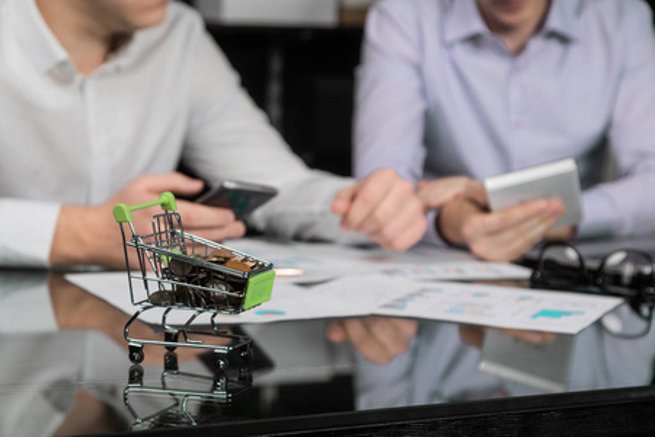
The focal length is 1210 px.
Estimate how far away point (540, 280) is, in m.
1.213
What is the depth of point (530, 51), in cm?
180.6
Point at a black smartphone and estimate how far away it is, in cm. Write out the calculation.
Location: (237, 197)
Edge pixels: (195, 200), (277, 193)
Apparent size = sqrt((277 - 195)^2 + (200 - 193)^2) = 82 px
Actual size ≈ 8.2 cm
Distance = focal length * actual size / apparent size = 1210 * 8.2 / 82 = 121.0 cm
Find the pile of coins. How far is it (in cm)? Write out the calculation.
Location: (205, 280)
Edge pixels: (150, 296), (261, 265)
Apparent size = sqrt((261 - 150)^2 + (296 - 265)^2) = 115 px
Actual size ≈ 8.1 cm
Distance = focal length * actual size / apparent size = 1210 * 8.1 / 115 = 85.2 cm
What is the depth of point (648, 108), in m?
1.819
